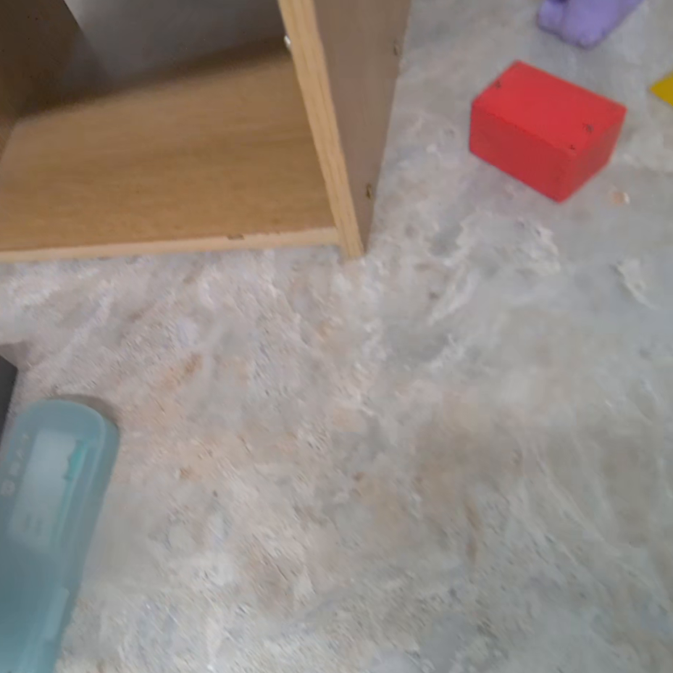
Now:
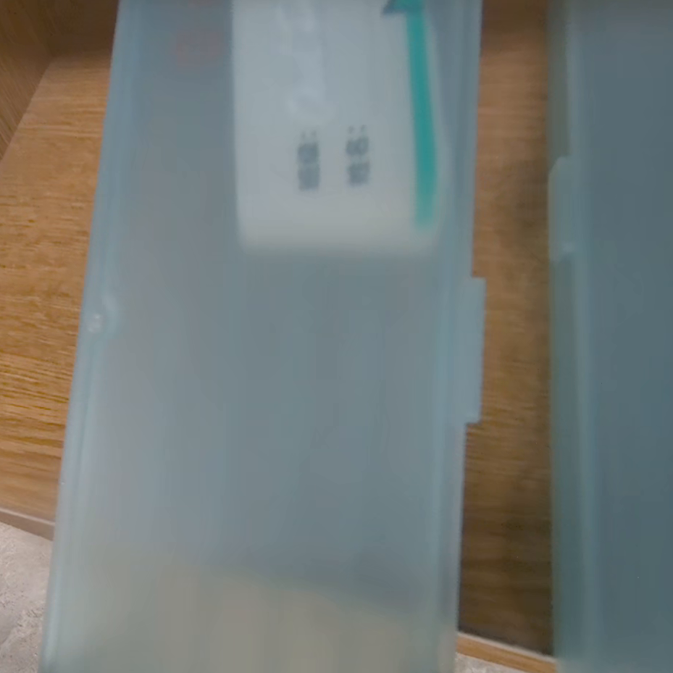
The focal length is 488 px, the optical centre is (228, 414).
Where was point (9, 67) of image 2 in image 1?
out of view
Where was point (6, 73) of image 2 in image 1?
out of view
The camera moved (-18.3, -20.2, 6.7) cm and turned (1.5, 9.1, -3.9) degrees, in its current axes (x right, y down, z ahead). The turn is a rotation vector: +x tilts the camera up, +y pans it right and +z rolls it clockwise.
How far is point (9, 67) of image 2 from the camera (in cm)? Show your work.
Same point in image 1: out of view, so can't triangulate
Depth by eye ≈ 18.4 cm
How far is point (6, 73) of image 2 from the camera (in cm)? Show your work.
Same point in image 1: out of view, so can't triangulate
Depth by eye ≈ 18.4 cm
